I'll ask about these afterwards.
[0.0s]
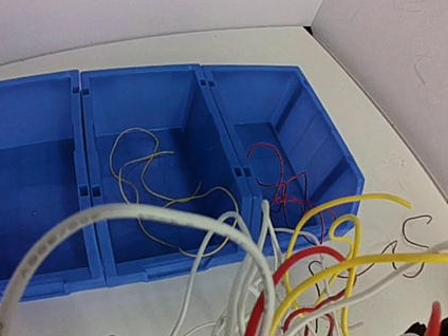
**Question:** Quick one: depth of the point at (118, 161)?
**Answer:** 0.467 meters

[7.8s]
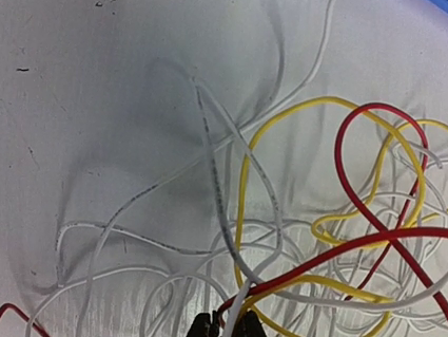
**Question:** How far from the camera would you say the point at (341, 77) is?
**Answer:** 0.135 meters

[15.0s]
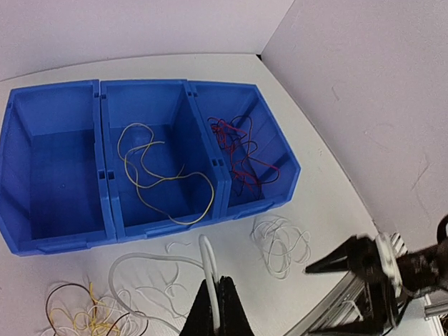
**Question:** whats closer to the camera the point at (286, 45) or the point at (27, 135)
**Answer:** the point at (27, 135)

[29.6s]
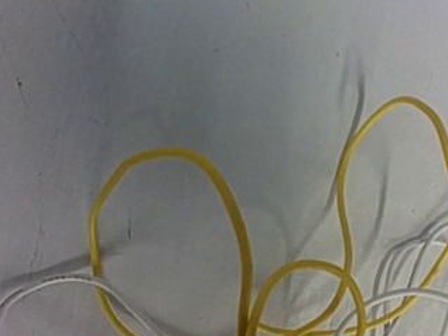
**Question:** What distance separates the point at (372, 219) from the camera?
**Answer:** 0.135 meters

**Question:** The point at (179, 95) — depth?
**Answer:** 0.124 meters

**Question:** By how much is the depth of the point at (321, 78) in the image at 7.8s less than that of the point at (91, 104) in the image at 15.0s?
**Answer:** 0.221 meters

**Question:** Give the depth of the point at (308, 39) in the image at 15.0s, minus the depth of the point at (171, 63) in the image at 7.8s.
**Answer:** 0.528 meters

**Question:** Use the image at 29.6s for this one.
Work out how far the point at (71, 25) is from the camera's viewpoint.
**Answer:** 0.118 meters

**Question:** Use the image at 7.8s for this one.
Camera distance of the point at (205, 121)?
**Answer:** 0.125 meters

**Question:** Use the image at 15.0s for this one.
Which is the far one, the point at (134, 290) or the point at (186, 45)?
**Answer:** the point at (186, 45)

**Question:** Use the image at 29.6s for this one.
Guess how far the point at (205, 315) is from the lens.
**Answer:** 0.126 meters

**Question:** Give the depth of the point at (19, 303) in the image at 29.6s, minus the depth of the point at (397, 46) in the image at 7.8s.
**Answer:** -0.024 meters

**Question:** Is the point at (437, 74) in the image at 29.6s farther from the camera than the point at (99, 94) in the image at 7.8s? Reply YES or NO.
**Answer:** YES

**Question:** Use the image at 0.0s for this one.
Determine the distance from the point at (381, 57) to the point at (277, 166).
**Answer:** 0.387 meters

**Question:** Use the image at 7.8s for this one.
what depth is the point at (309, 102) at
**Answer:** 0.133 meters

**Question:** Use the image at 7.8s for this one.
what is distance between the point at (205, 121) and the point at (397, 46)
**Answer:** 0.092 meters

